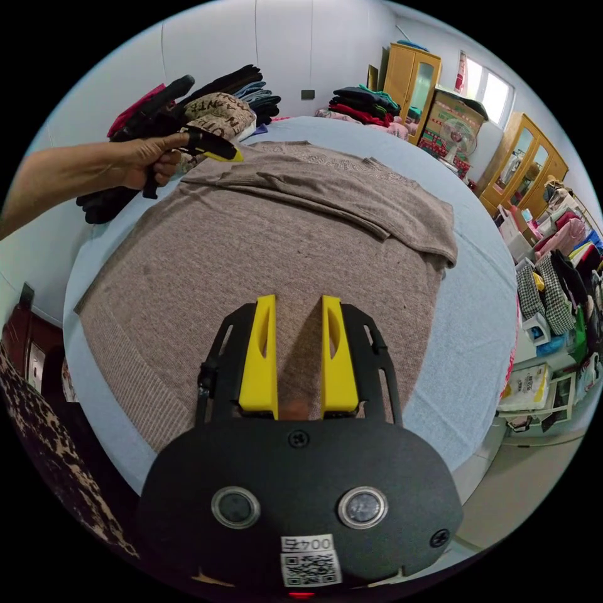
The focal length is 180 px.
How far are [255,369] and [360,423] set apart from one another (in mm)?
48

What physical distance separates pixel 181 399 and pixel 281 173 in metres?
0.33

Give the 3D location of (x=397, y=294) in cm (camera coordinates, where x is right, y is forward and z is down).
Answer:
(9.8, 16.5, -1.1)

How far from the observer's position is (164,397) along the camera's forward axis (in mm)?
123

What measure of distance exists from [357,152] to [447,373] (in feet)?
1.57

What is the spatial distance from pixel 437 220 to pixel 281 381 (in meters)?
0.32

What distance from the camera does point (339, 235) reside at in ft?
0.64

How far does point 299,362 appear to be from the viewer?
0.14 metres

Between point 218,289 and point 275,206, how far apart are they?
137mm

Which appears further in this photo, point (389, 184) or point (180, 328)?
point (389, 184)

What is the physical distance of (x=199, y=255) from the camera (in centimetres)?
18.3

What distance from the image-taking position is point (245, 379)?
0.224ft

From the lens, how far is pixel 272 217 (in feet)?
0.68

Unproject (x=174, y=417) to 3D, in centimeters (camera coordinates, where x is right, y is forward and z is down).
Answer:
(-12.0, 11.7, 10.5)

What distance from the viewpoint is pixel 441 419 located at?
11.7 centimetres

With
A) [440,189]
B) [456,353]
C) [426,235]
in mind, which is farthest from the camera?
[440,189]

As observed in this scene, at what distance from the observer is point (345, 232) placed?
0.20m

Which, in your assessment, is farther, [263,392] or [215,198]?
[215,198]

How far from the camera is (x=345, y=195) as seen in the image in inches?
8.64

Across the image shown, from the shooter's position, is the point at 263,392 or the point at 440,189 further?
the point at 440,189

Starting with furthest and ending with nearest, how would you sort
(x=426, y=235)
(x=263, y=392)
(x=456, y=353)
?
(x=426, y=235), (x=456, y=353), (x=263, y=392)

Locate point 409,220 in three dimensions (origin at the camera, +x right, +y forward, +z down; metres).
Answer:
(0.156, 0.210, -0.124)

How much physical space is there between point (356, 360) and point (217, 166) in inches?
16.64
